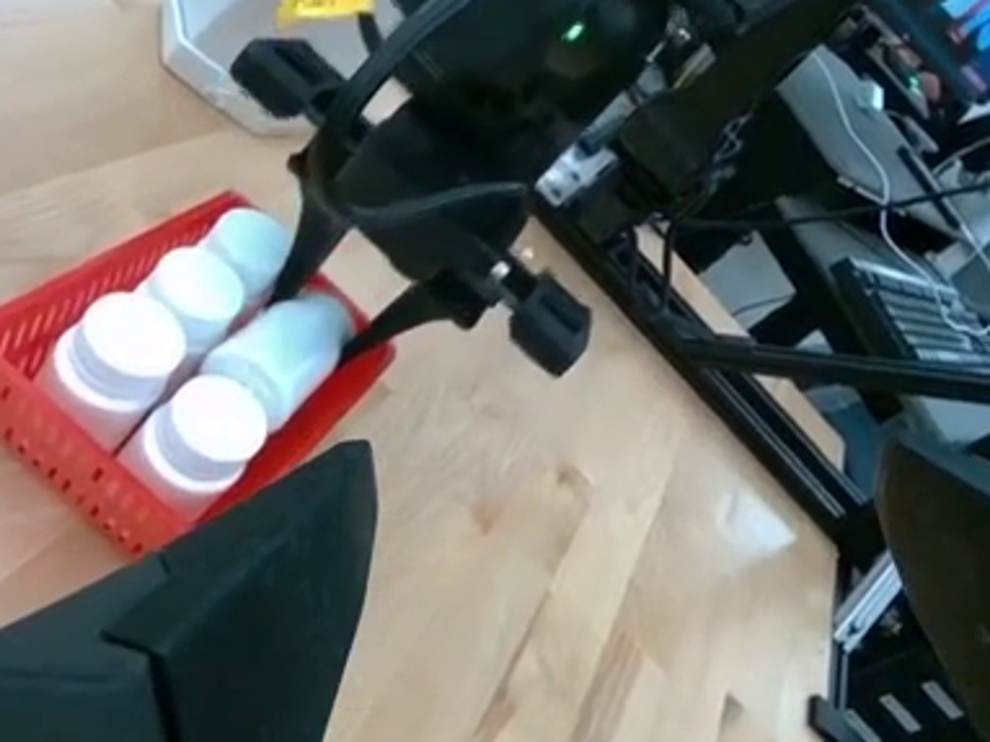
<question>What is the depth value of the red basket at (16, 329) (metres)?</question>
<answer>0.293 m</answer>
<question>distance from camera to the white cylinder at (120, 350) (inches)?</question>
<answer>11.6 in</answer>
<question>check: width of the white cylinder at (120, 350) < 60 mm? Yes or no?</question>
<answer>yes</answer>
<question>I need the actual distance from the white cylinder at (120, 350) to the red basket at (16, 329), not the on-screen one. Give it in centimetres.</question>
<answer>3.7 cm</answer>
